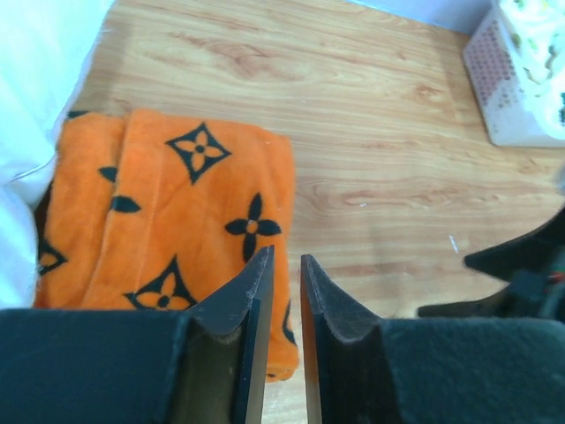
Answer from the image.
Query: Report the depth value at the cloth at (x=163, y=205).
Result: Relative to the camera, the cloth at (x=163, y=205) sits at a depth of 299 mm.
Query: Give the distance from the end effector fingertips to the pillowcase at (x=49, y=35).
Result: The distance from the fingertips to the pillowcase at (x=49, y=35) is 263 mm.
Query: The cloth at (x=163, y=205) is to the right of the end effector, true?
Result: nope
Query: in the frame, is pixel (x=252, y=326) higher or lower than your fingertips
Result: Pixel (x=252, y=326) is lower in the frame.
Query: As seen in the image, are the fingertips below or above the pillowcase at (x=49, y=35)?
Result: In the image, the fingertips are below the pillowcase at (x=49, y=35).
